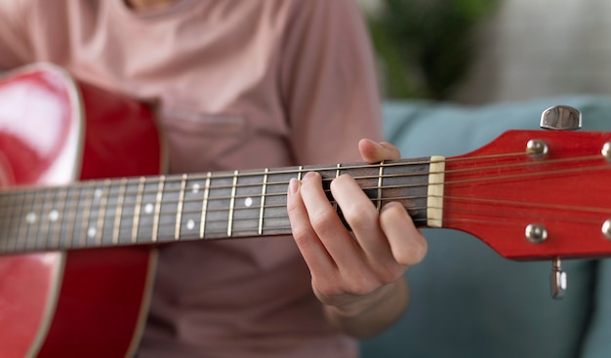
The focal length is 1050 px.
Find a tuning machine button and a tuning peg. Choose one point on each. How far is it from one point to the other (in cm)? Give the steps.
Tuning machine button: pixel (561, 118), depth ≈ 61.6 cm
Tuning peg: pixel (557, 279), depth ≈ 61.7 cm
Gap in the image plane ≈ 9.5 cm
Depth gap = 61.7 − 61.6 = 0.1 cm
Distance = √(gap in the image plane² + depth gap²) = √(9.5² + 0.1²) = 9.5 cm
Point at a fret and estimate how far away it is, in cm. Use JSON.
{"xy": [248, 204], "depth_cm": 72.2}
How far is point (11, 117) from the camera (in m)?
0.935
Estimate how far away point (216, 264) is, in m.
0.899
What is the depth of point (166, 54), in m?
0.916
